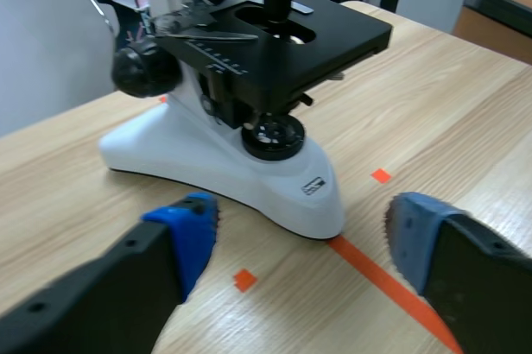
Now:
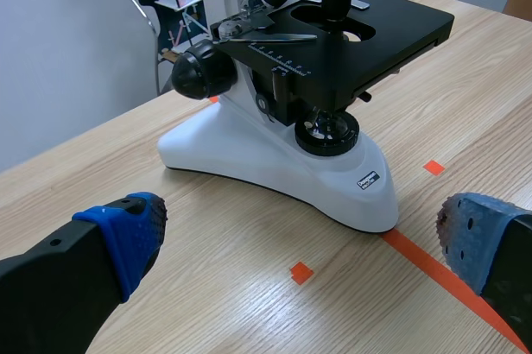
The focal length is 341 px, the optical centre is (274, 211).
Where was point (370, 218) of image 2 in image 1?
[315, 224]
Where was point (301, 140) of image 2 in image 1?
[247, 143]
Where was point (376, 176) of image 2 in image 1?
[322, 182]
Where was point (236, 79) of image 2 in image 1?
[181, 78]
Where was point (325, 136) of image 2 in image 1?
[271, 140]
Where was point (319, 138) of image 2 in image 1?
[264, 142]
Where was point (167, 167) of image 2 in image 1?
[110, 169]
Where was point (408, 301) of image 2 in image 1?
[351, 308]
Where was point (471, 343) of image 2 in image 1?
[410, 349]
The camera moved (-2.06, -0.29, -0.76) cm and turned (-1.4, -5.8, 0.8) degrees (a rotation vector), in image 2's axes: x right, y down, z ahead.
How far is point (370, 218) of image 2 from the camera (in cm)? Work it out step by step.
Same point in image 1: (315, 224)
Lens distortion: small
With the camera's turn undone = (315, 224) rotated by (1.4, 5.8, -0.8) degrees = (351, 215)
Parallax in x = 351 - 370 = -19 px
Pixels from centre = 351 - 274 = 77 px
Depth = (focal length · move right - pixels from centre · move ahead) / parallax = (341 · (-2.06) - 77 · (-0.76)) / (-19) = (-702.46 - (-58.52)) / (-19) = -643.94 / (-19) = 33.9 cm
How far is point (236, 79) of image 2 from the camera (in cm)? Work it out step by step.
Same point in image 1: (181, 78)
Lens distortion: small
With the camera's turn undone = (181, 78) rotated by (1.4, 5.8, -0.8) degrees = (215, 72)
Parallax in x = 215 - 236 = -21 px
Pixels from centre = 215 - 274 = -59 px
Depth = (focal length · move right - pixels from centre · move ahead) / parallax = (341 · (-2.06) - (-59) · (-0.76)) / (-21) = (-702.46 - 44.84) / (-21) = -747.3 / (-21) = 35.6 cm
